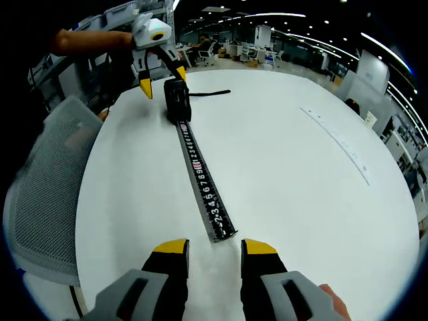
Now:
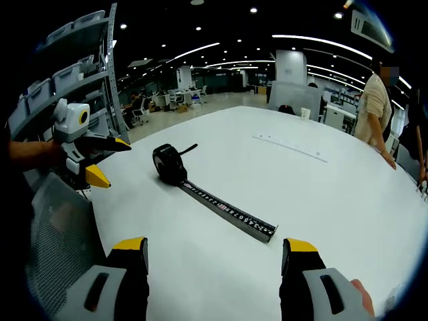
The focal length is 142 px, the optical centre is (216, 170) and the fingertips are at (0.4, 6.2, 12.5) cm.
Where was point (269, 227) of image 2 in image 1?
[228, 225]
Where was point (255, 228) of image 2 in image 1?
[211, 215]
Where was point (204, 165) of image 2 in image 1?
[224, 113]
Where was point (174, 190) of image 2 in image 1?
[170, 128]
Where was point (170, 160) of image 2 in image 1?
[172, 94]
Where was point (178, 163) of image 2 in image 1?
[180, 99]
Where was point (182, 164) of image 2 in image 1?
[188, 102]
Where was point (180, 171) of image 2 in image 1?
[182, 109]
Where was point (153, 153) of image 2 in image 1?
[164, 83]
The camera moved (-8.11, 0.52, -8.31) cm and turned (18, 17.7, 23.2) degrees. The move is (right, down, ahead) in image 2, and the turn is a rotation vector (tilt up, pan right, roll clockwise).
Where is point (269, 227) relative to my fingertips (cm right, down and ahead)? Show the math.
In image 1: (228, 225)
Lens distortion: too large to triangulate
Depth by eye ≈ 19.9 cm
Right of the camera ≈ 8.4 cm
Down from the camera ≈ 9.0 cm
From the fingertips = (right, down, depth) - fingertips = (8.4, 9.0, 19.9) - (0.4, 6.2, 12.5) = (8.0, 2.8, 7.4) cm
Would the fingertips close on that exact spot? no
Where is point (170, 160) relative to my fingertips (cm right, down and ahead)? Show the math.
In image 1: (172, 94)
Lens distortion: too large to triangulate
Depth by eye ≈ 29.5 cm
Right of the camera ≈ -9.9 cm
Down from the camera ≈ -2.2 cm
From the fingertips = (right, down, depth) - fingertips = (-9.9, -2.2, 29.5) - (0.4, 6.2, 12.5) = (-10.3, -8.4, 17.0) cm
Would the fingertips close on that exact spot? no
